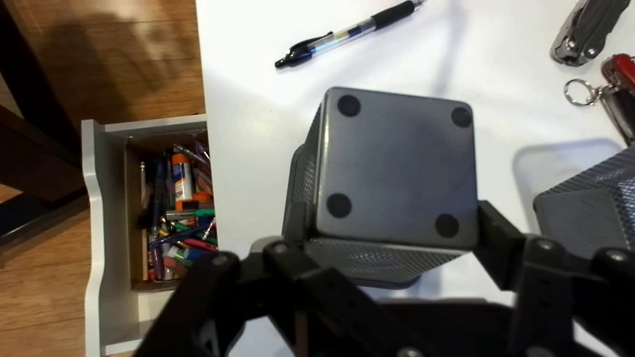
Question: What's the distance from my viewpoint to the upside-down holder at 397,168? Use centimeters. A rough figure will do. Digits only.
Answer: 15

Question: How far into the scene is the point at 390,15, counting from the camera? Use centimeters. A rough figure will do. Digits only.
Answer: 30

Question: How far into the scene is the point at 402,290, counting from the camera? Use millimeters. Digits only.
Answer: 255

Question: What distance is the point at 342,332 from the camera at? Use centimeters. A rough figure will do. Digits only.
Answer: 8

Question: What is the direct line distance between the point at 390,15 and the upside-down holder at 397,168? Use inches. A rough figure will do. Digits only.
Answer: 8

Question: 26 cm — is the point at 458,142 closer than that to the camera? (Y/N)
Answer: Y

